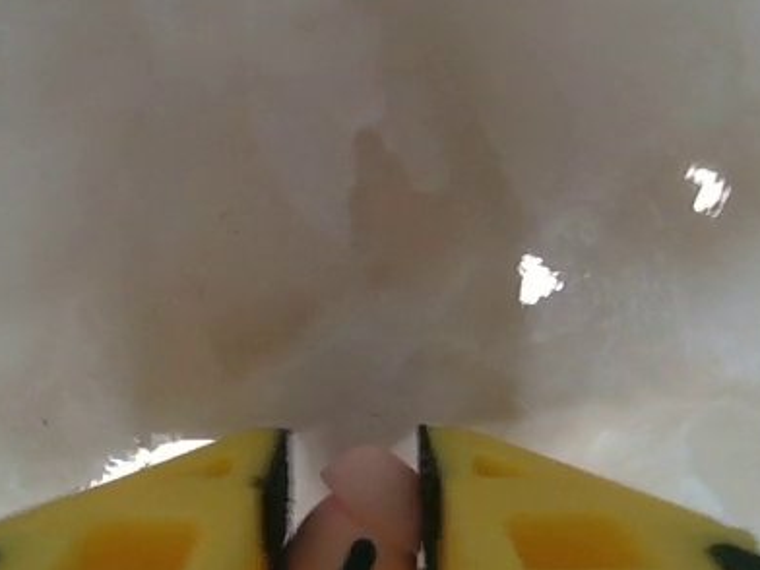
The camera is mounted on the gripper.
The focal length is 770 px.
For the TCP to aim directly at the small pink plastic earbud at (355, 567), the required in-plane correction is 0.0 centimetres left and 0.4 centimetres down.
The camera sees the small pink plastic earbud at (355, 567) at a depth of 8.5 centimetres.
